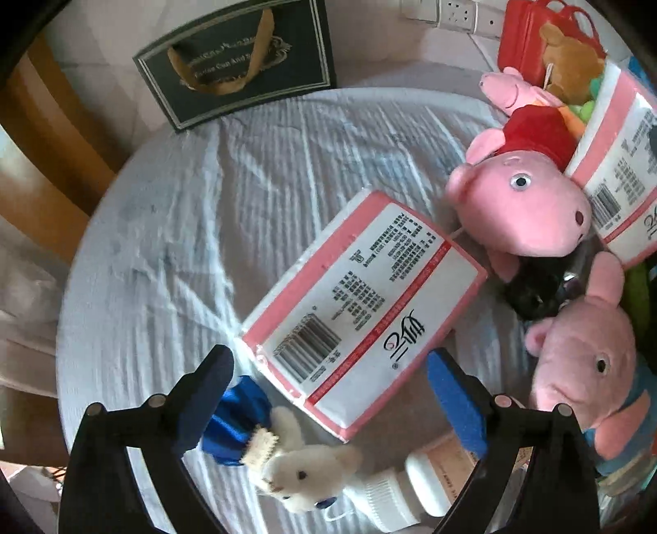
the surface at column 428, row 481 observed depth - 9 cm.
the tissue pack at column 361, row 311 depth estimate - 11 cm.
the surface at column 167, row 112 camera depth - 29 cm.
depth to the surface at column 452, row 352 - 15 cm.
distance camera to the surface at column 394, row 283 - 12 cm.
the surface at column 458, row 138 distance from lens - 23 cm.
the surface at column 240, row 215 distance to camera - 23 cm.
